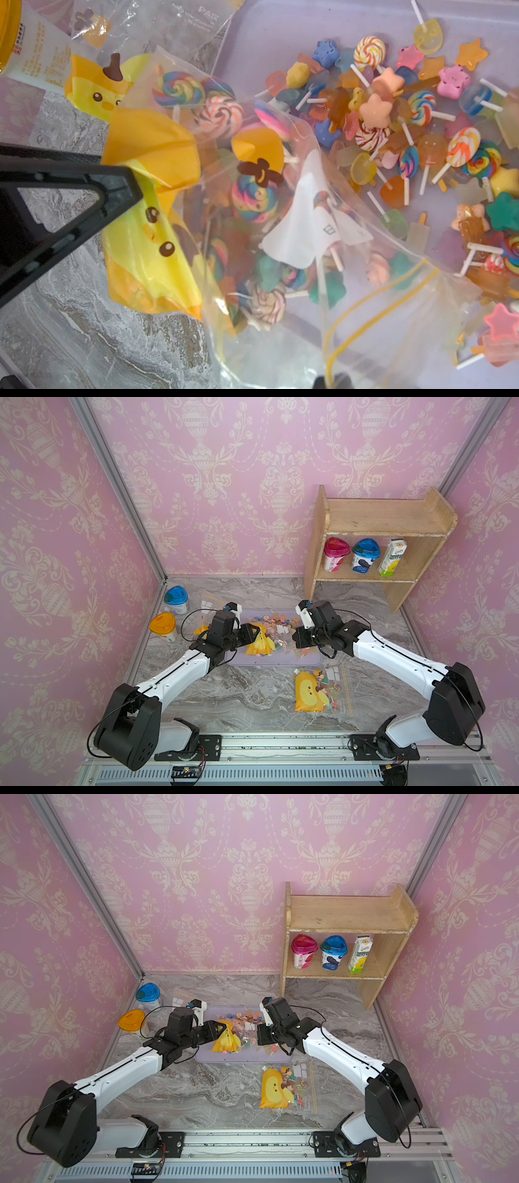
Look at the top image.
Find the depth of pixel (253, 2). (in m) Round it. I'd say 0.34 m.
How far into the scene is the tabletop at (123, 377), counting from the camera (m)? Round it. It's roughly 0.36 m from the lens.
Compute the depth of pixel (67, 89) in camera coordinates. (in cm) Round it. About 36 cm.
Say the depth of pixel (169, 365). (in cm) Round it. It's 33 cm away.
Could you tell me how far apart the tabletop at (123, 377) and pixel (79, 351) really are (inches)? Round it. About 3 in apart.
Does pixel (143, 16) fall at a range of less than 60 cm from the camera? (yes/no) yes
